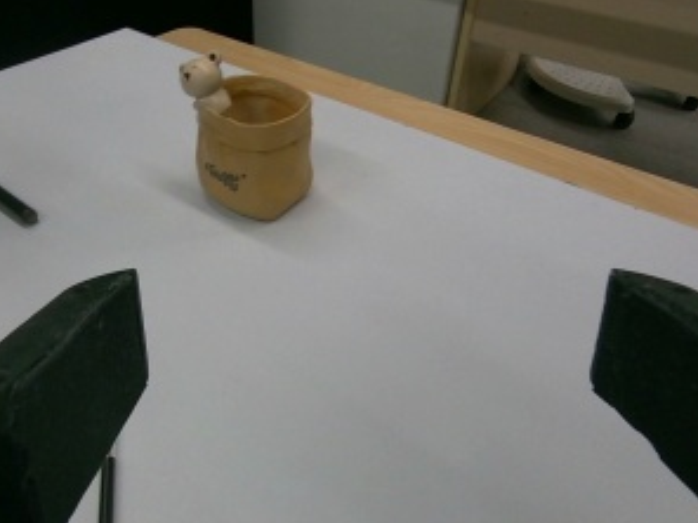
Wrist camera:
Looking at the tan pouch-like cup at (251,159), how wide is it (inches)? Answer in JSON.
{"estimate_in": 3}
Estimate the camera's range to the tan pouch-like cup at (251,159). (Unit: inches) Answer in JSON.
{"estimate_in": 13}
